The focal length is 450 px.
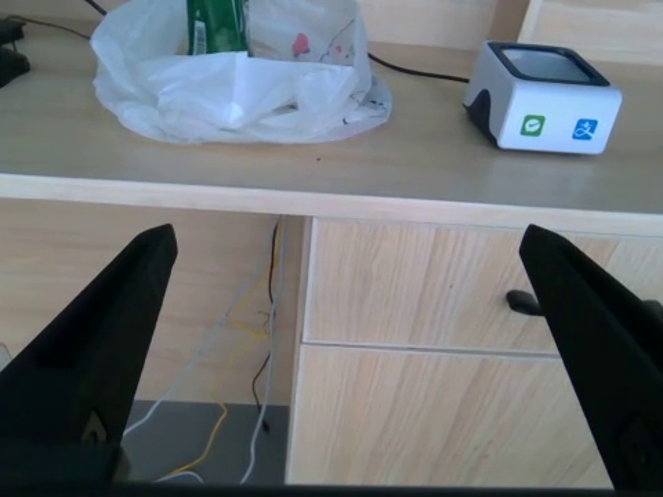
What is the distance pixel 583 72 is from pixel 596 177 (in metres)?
0.106

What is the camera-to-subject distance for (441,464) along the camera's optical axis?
0.506 metres

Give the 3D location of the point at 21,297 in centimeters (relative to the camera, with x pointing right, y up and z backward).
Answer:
(-67.9, -10.8, -94.6)

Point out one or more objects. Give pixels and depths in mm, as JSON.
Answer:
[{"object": "counter", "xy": [333, 180], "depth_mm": 314}]

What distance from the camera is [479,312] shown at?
0.372 m

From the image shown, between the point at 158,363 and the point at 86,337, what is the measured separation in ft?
3.597

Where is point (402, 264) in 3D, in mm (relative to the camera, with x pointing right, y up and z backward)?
(52, -13, -337)

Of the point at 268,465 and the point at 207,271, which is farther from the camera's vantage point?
the point at 268,465

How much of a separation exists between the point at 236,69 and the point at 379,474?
1.517 feet

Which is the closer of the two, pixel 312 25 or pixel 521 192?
pixel 521 192

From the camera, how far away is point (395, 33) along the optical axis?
708mm

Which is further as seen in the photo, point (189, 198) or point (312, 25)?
point (312, 25)

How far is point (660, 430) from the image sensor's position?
2.99 inches

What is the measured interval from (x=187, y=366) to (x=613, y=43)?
107.7 centimetres

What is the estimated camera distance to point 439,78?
55.9 cm

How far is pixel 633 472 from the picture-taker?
0.083 m

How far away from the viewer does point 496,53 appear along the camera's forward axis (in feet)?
1.335

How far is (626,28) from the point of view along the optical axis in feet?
2.385
